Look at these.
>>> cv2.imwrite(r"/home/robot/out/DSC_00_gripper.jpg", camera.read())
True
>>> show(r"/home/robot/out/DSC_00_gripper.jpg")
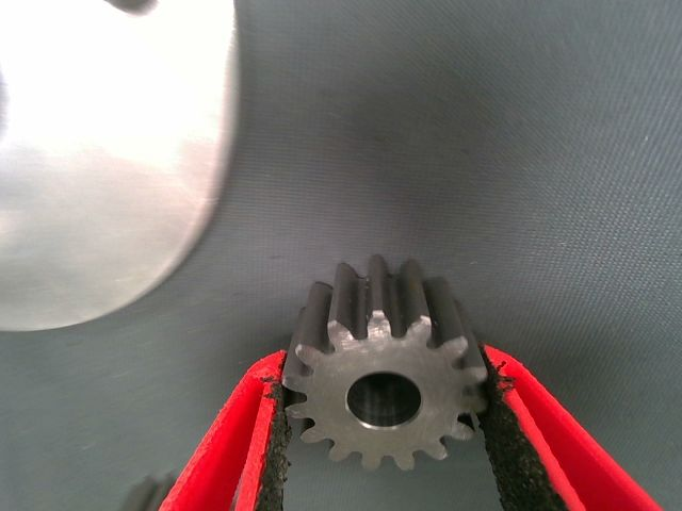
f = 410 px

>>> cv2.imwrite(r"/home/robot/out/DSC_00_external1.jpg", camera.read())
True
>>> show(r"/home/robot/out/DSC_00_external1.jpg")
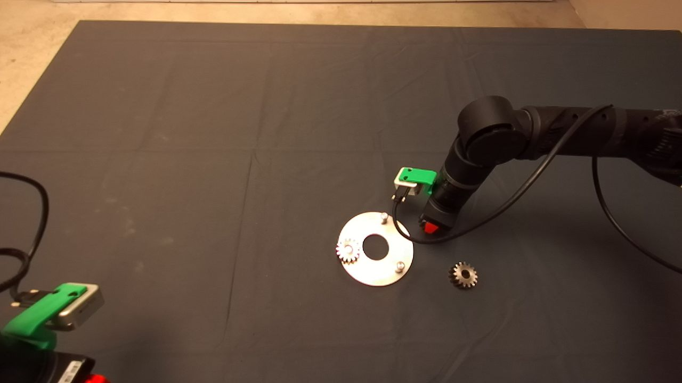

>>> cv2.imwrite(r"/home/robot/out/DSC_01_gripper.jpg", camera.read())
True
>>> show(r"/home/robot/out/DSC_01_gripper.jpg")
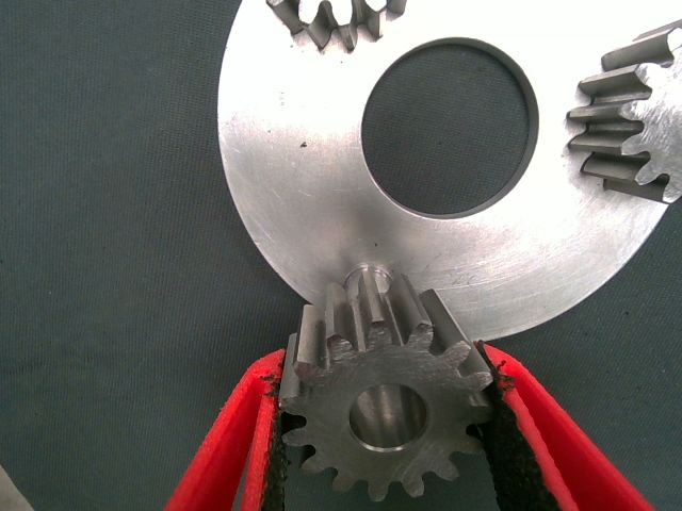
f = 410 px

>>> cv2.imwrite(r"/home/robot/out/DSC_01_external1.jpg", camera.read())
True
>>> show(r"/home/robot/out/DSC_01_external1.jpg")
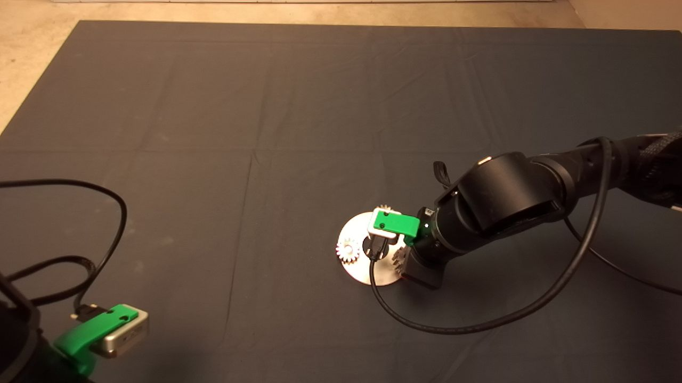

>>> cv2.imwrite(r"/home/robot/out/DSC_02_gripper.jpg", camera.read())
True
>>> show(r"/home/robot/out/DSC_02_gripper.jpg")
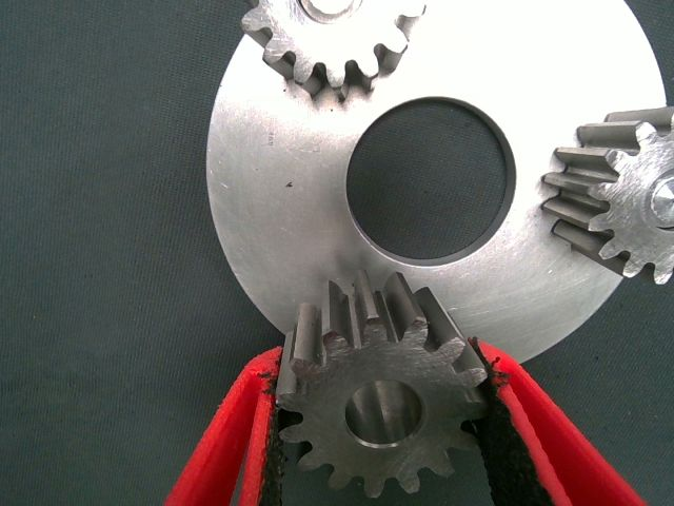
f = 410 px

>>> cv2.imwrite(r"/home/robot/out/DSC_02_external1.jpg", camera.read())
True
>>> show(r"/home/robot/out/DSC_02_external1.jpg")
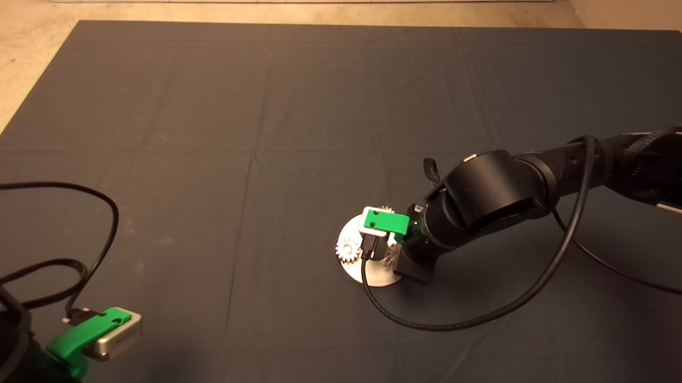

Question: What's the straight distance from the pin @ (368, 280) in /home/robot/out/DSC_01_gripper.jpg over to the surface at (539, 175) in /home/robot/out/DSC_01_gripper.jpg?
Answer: Just about 0.063 m.

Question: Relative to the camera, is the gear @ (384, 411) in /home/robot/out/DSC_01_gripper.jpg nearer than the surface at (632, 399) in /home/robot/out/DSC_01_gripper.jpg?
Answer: yes

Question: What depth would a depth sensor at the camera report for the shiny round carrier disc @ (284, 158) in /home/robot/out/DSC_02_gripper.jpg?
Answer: Roughly 0.120 m from the viewpoint.

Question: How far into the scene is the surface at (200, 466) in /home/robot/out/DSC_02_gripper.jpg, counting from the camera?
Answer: It's 0.062 m away.

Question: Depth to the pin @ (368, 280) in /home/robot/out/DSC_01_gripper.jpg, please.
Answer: Estimated at 0.097 m.

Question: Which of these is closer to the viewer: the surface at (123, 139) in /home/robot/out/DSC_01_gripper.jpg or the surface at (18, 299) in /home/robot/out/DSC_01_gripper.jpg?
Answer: The nearer one is the surface at (123, 139) in /home/robot/out/DSC_01_gripper.jpg.

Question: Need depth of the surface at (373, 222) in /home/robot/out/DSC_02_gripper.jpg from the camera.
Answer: Maybe 0.131 m.

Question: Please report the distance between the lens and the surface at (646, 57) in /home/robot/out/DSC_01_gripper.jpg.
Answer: Roughly 0.092 m.

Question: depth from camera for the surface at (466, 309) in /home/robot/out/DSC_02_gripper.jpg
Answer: About 0.132 m.

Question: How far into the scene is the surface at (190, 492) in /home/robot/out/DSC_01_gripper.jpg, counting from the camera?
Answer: Approximately 0.059 m.

